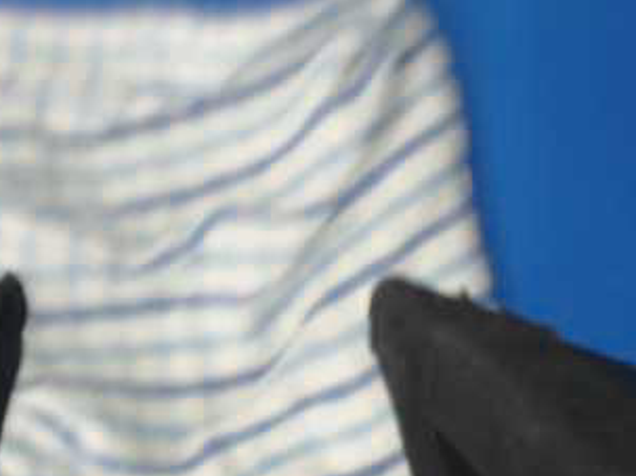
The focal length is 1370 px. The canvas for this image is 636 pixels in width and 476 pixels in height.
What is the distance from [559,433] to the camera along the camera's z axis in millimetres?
102

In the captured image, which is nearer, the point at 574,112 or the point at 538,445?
the point at 538,445

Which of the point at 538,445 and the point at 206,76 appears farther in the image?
the point at 206,76

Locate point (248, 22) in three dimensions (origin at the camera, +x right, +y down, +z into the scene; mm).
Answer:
(-22, -70, 441)

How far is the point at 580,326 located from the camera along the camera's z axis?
449mm

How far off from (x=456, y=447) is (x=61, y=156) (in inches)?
12.39

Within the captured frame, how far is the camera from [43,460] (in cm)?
40.8

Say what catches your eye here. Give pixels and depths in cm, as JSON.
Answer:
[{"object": "towel", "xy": [160, 189], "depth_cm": 43.1}]

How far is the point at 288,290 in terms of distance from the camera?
42.6cm

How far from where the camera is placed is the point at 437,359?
0.429 ft

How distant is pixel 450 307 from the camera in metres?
0.139

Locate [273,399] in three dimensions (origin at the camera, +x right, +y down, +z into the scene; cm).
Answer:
(-1.3, 4.9, 41.7)

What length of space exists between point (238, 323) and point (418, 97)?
0.094m

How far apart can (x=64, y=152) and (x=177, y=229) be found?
0.044 metres

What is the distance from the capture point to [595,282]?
17.86 inches

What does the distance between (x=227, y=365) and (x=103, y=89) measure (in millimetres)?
97

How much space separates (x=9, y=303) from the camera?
145mm
